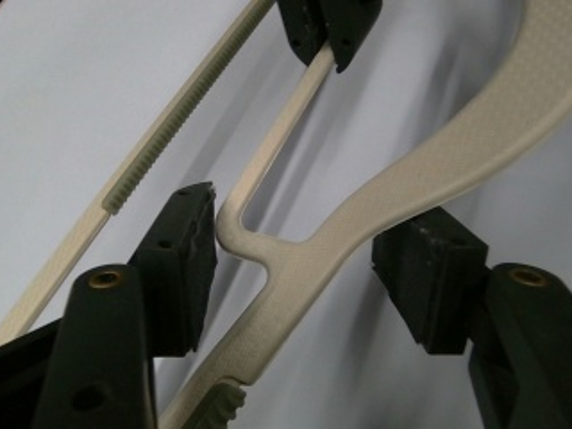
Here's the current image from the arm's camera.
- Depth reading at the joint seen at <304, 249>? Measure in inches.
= 4
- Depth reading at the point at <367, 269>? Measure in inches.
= 6
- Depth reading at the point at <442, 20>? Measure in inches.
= 7
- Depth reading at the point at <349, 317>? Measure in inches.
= 5
